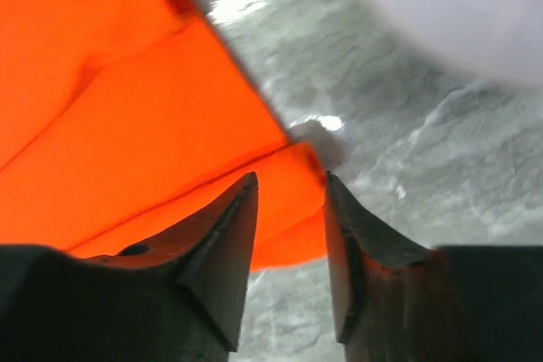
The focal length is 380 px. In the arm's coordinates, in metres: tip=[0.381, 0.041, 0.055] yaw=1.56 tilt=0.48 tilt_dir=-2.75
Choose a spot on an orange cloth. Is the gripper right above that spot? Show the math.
Orange cloth: pixel (126, 118)
Spot straight below the gripper: (308, 141)
Error right in the image ≈ -0.096 m
Error up in the image ≈ 0.006 m
Image right, in the arm's axes = (cos(yaw), sin(yaw)) = (cos(1.56), sin(1.56)) = (0.011, 1.000)
Image up, in the arm's axes = (-sin(yaw), cos(yaw)) = (-1.000, 0.011)
Move = error right · image right + error up · image up = -0.096 · (0.011, 1.000) + 0.006 · (-1.000, 0.011) = (-0.007, -0.096) m
New position = tip + move = (0.381, 0.041) + (-0.007, -0.096) = (0.374, -0.055) m
Distance to move = √((-0.007)² + (-0.096)²) = 0.096 m
Lined up (within 0.02 m)? 0.096 ≥ 0.02, so no
